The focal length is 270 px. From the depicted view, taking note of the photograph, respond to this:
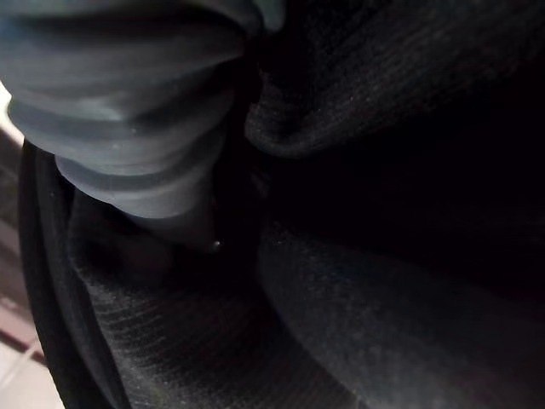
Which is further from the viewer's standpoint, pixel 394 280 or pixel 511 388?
pixel 394 280

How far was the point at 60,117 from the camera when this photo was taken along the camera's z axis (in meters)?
0.066

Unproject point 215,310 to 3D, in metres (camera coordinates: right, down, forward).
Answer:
(-0.010, 0.021, 0.060)

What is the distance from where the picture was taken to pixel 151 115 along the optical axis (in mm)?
64

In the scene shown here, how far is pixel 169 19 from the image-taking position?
5.2cm

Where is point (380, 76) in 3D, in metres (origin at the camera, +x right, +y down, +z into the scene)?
(0.027, -0.032, 0.061)

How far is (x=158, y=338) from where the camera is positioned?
53 millimetres

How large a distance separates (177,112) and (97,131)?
0.020 metres

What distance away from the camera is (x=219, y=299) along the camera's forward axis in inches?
2.40

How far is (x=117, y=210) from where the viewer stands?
0.064 meters

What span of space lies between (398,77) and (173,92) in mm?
51

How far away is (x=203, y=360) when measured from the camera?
5.6 cm

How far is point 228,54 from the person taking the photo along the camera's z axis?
0.061m

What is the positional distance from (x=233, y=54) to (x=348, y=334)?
0.071 m

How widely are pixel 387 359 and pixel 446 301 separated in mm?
17

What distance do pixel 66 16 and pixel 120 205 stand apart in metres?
0.039

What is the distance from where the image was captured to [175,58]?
5.7cm

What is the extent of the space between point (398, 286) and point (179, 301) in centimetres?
4.8

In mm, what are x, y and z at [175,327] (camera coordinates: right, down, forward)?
(-17, 22, 55)
